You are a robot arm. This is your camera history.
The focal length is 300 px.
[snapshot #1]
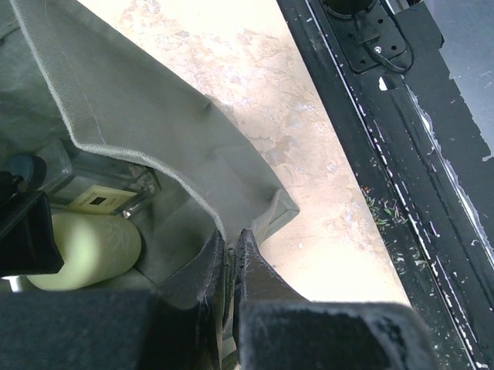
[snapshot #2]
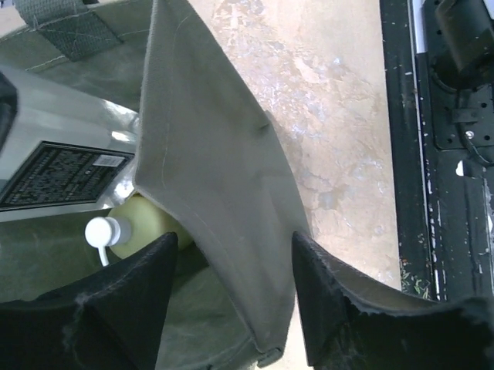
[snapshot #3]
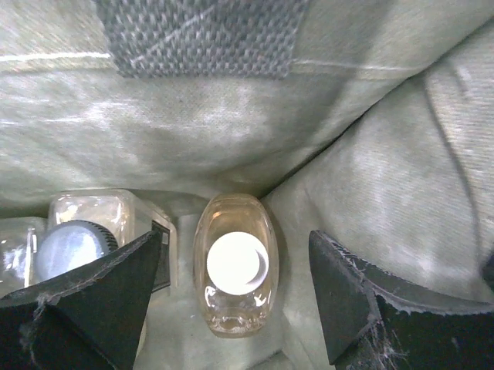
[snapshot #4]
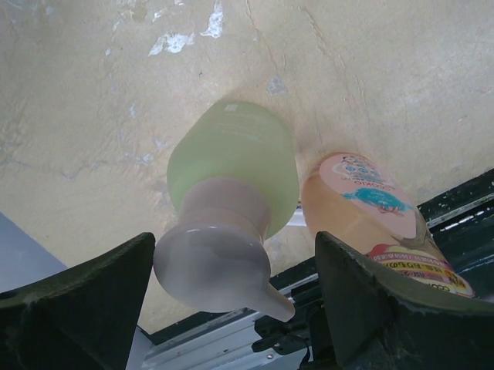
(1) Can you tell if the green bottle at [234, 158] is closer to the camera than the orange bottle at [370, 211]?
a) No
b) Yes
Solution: b
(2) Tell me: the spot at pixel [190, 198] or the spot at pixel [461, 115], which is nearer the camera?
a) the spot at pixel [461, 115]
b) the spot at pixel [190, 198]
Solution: b
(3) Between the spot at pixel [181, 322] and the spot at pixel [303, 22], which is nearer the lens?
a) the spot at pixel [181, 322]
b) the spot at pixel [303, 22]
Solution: b
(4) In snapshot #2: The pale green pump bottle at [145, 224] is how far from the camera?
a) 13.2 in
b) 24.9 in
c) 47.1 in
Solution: a
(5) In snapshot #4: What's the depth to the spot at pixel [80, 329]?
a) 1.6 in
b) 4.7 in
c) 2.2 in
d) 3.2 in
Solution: d
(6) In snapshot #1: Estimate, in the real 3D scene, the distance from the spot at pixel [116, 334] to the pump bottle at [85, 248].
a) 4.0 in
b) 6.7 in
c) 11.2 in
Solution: c
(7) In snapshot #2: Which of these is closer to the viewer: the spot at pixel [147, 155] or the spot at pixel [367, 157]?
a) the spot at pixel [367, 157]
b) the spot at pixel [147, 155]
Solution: b
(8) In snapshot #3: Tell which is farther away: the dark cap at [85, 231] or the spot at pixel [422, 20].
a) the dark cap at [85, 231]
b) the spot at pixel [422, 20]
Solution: a
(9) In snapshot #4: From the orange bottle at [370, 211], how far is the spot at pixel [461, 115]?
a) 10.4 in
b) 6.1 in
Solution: b
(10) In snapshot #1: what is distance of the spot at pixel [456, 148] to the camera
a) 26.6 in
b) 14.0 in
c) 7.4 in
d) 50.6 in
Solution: b
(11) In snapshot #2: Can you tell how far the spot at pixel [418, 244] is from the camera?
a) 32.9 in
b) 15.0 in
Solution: b
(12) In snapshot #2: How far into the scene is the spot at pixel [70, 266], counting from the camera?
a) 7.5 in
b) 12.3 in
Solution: b
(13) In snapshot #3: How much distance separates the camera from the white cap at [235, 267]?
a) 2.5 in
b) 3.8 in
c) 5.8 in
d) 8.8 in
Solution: c
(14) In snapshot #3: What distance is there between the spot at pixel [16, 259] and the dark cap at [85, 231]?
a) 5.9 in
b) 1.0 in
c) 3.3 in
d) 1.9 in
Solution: d
